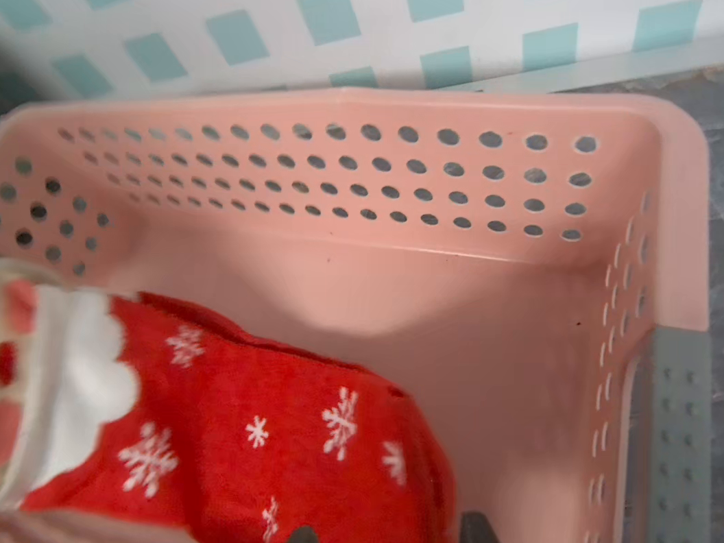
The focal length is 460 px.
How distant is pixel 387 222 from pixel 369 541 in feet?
0.43

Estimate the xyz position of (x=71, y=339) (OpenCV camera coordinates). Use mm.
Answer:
(-116, 26, 189)

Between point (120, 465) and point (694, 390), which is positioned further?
point (120, 465)

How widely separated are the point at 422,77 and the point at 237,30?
0.399ft

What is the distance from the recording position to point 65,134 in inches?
9.82

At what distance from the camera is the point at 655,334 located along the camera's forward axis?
0.10 meters

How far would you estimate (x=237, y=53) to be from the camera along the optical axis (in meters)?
0.32

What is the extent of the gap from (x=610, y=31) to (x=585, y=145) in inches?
6.41

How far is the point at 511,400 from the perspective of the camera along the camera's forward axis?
185mm

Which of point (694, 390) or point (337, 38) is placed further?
point (337, 38)

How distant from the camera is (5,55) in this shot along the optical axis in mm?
329

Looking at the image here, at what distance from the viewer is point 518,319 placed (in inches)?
7.84

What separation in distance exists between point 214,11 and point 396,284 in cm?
19.7

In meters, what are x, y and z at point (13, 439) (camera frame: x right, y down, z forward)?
(-0.119, 0.054, 0.160)

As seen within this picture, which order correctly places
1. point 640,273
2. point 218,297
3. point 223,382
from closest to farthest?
point 640,273 < point 223,382 < point 218,297

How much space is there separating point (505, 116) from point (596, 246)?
67mm

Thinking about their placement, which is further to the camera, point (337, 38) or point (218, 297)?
point (337, 38)

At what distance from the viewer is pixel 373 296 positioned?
0.23 meters

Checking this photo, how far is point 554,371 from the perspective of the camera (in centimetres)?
18.4

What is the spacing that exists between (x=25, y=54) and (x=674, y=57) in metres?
0.40

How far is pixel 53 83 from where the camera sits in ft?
1.14

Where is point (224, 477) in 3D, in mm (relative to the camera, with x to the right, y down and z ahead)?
(-56, 80, 188)

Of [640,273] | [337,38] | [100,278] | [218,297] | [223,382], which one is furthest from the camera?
[337,38]
